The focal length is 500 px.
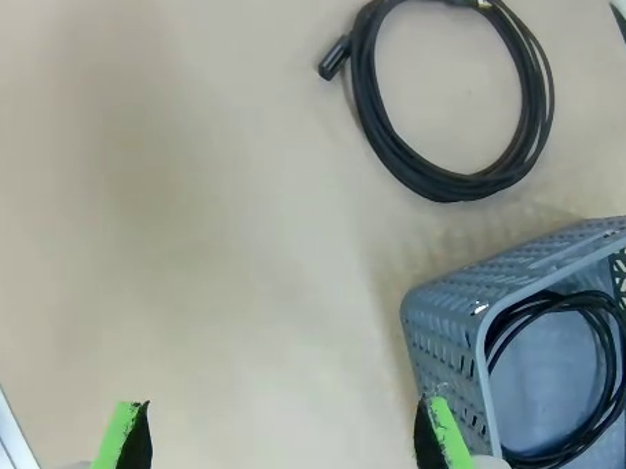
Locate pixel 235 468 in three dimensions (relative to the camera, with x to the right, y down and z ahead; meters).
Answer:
(-0.053, 0.164, 0.321)

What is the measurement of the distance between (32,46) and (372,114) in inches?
9.42

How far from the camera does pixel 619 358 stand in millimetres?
385

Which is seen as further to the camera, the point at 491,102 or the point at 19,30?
the point at 491,102

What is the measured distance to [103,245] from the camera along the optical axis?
30.2cm

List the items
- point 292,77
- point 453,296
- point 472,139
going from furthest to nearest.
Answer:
point 472,139 → point 292,77 → point 453,296

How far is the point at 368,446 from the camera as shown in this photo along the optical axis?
1.117 feet

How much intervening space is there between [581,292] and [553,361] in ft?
0.209

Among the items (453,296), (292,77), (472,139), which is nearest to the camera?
(453,296)

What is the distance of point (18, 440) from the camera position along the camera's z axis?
397mm

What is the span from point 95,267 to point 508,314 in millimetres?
292

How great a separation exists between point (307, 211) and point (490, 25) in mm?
213

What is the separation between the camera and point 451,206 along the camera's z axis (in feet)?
1.152

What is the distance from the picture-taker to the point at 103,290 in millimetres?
302

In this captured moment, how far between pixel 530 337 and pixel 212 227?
0.257m

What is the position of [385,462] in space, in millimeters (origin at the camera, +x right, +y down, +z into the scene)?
(57, 170, 344)

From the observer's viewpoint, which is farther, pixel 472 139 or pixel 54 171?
pixel 472 139

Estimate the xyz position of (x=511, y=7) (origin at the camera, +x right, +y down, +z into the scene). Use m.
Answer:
(0.166, -0.190, 0.363)

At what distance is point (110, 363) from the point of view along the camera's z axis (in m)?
0.303

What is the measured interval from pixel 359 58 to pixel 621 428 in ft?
1.340

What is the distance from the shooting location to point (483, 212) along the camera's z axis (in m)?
0.357

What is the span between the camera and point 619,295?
1.233ft
